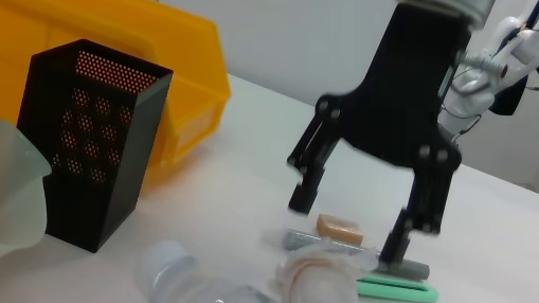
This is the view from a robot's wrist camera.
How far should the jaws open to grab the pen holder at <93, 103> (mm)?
93 mm
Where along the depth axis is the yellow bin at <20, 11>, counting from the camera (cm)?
50.3 cm
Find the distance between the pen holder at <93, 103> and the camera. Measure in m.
0.389 m
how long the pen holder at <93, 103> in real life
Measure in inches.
5.2 in
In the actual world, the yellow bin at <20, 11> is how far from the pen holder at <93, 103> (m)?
0.152 m
